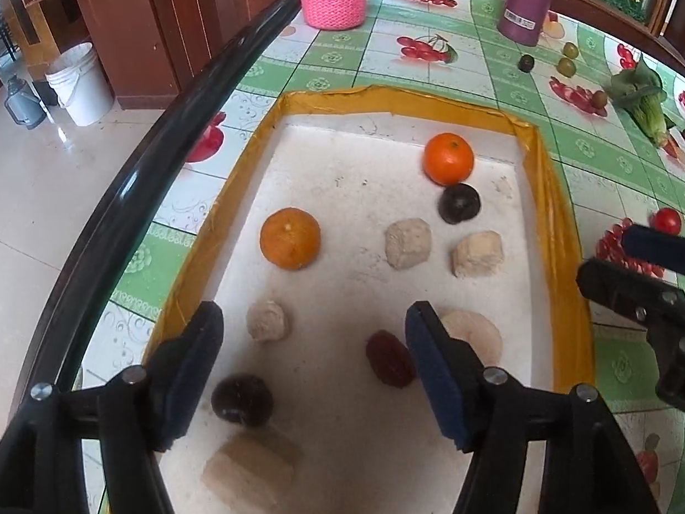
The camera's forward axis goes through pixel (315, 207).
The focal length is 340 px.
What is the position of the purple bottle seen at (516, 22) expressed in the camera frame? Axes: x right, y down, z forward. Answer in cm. (27.1, -25.9, 33.7)
